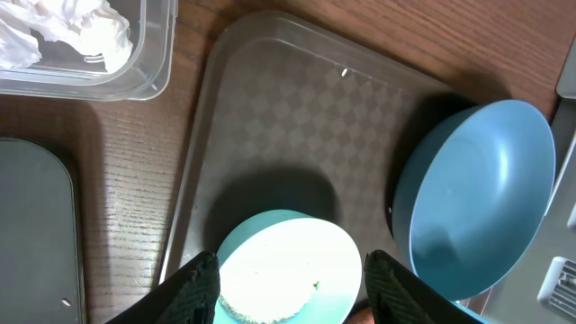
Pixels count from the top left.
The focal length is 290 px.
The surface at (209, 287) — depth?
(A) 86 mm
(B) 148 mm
A
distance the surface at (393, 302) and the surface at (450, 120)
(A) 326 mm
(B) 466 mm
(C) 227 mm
C
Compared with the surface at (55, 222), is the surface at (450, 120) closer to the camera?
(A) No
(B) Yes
A
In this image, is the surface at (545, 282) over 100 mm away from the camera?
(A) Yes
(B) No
A
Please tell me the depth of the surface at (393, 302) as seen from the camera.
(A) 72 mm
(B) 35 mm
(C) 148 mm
A
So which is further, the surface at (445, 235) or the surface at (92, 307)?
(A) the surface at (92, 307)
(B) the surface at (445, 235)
B
